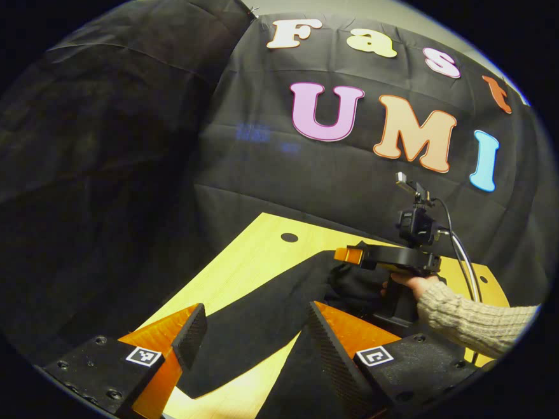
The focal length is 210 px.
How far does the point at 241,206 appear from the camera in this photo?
0.915 m

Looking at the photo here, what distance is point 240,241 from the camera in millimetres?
502

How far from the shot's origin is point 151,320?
22.1cm

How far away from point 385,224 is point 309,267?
496 mm

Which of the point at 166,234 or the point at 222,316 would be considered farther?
the point at 166,234

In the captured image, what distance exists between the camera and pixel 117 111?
0.330 metres

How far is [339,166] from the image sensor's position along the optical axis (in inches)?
30.42

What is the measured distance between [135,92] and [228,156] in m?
0.537

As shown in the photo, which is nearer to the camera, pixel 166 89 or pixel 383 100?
pixel 166 89

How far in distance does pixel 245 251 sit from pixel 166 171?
457 mm

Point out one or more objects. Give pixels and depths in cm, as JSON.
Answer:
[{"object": "sleeve", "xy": [248, 331], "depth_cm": 24.9}]

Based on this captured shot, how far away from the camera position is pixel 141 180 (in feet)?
1.687

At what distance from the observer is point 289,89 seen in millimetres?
747

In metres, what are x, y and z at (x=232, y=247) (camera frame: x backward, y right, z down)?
(-0.473, -0.114, 0.104)

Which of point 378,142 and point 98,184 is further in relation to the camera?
point 378,142

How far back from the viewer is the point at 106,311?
35.0 centimetres

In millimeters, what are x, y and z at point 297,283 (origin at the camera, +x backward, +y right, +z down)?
(-379, 40, 167)

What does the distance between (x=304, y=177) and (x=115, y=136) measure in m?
0.706
